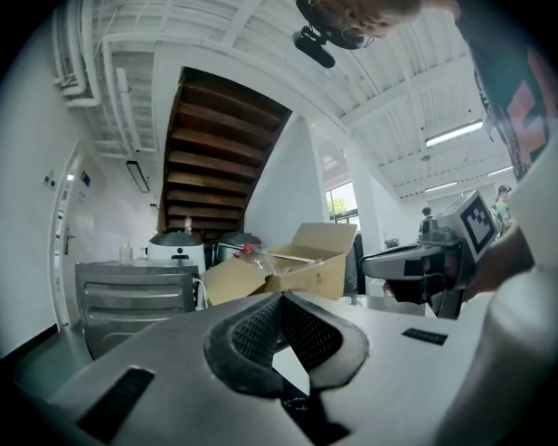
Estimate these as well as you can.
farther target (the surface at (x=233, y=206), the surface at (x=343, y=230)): surface at (x=233, y=206)
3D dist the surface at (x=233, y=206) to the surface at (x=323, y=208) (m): 1.628
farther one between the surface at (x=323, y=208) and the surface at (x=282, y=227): surface at (x=282, y=227)
